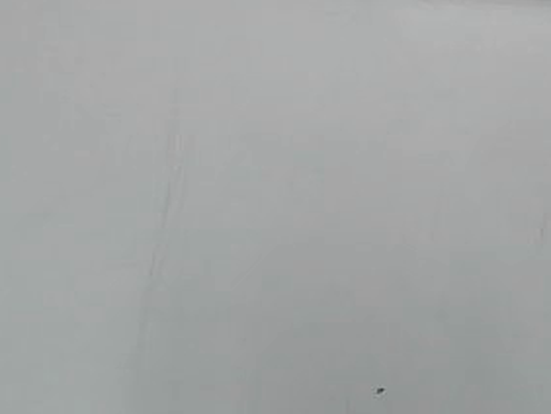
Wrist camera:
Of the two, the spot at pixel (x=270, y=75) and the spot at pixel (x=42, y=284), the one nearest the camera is the spot at pixel (x=42, y=284).
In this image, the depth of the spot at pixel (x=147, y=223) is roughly forty-one centimetres.
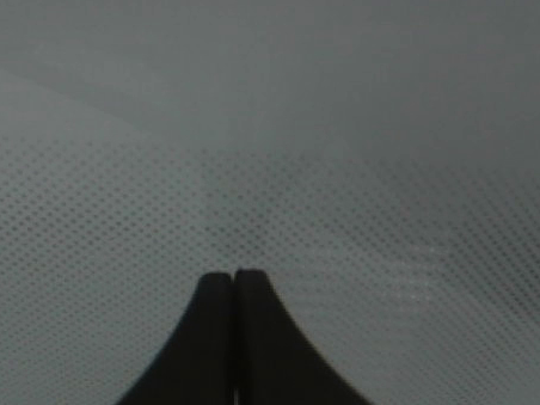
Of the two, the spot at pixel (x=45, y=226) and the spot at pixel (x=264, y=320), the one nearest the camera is the spot at pixel (x=264, y=320).
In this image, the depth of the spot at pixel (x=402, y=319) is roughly twenty-one centimetres.
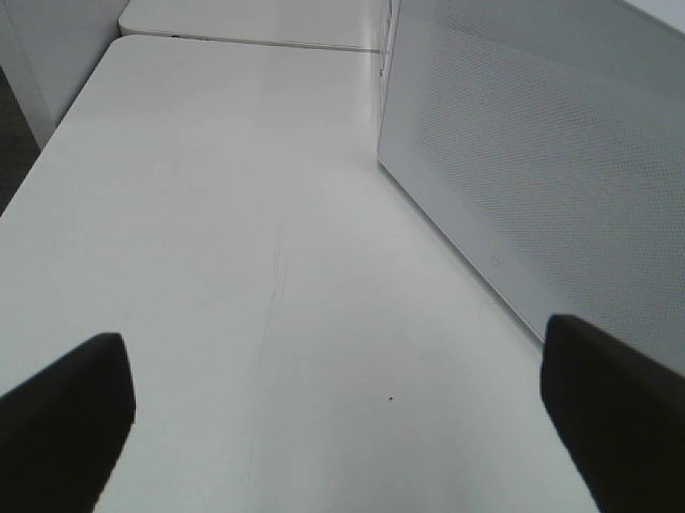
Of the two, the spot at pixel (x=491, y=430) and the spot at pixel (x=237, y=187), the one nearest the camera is the spot at pixel (x=491, y=430).
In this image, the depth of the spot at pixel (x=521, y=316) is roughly forty-one centimetres.
